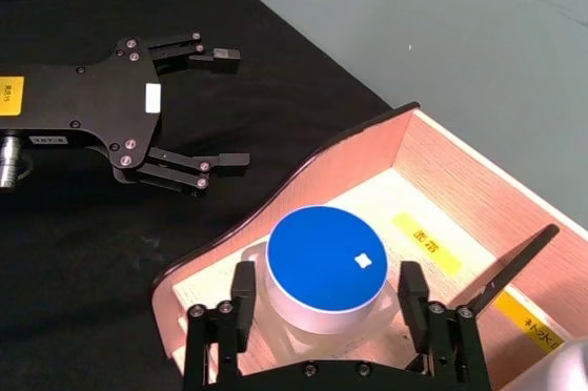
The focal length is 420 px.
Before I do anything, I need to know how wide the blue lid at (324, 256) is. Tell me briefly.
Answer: Looks like 0.045 m.
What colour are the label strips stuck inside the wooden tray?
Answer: Yellow
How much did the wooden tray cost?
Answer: Can't tell from the photo
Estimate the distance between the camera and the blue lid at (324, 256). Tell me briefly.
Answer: About 0.155 m from the camera.
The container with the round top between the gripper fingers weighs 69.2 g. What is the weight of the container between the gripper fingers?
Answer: 69.2 g
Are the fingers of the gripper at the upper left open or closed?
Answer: They are open, with a gap between them.
